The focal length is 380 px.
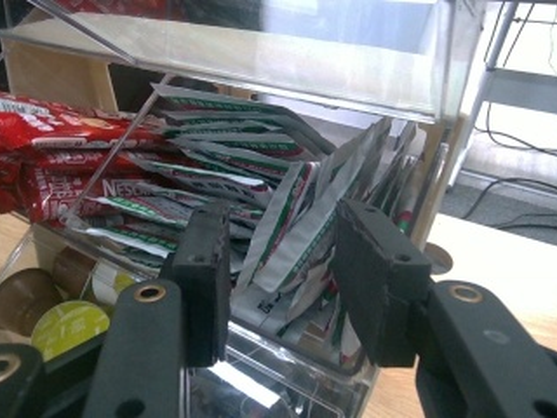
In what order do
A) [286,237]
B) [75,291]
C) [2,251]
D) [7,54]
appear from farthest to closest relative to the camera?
[2,251] → [75,291] → [7,54] → [286,237]

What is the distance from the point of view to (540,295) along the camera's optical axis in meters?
0.391

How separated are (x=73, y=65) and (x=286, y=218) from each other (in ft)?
0.739

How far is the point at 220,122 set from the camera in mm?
173

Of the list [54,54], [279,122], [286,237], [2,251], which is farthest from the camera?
[2,251]

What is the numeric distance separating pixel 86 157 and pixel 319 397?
16.2 centimetres

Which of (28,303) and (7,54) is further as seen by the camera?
(28,303)

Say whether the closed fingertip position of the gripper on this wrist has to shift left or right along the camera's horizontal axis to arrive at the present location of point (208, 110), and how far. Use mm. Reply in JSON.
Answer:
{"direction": "left", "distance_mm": 34}

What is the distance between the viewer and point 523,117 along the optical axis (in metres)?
2.212

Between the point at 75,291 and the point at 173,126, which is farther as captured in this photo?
the point at 75,291

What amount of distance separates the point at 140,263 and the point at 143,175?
6.0cm

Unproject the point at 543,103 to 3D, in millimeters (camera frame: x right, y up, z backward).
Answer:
(1088, 434, -1627)

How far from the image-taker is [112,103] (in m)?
0.296

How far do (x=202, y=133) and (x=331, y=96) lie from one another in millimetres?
64

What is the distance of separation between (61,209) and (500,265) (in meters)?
0.428

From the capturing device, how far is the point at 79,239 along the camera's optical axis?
14.8 centimetres

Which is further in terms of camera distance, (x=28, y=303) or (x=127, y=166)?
(x=28, y=303)

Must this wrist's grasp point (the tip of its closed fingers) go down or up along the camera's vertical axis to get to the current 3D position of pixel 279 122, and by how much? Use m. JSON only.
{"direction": "up", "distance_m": 0.044}

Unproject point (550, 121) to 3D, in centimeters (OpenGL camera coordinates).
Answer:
(149.2, 48.4, -217.7)

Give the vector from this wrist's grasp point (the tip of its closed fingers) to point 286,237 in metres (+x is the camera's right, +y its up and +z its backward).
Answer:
(0.002, -0.004, -0.020)

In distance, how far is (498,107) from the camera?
231.2 centimetres

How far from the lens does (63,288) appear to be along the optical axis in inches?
11.35

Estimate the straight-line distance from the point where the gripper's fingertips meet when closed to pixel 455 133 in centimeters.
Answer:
7.1

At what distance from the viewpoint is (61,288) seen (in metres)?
0.289

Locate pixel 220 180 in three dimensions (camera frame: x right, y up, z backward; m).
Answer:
(-0.025, 0.012, -0.158)

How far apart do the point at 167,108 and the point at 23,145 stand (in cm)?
7.1

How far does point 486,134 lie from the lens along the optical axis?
2037 millimetres
